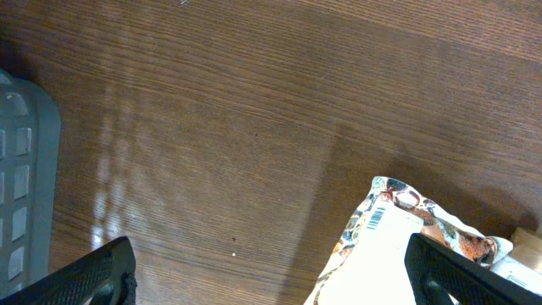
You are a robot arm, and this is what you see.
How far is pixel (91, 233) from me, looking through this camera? 0.282m.
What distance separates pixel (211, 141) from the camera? 0.260m.
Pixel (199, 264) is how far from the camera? 0.282m.
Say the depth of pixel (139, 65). 0.253m.
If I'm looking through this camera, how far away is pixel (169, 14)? 0.245m.
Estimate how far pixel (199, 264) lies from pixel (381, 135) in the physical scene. 0.221m.
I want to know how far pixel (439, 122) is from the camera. 0.248m.
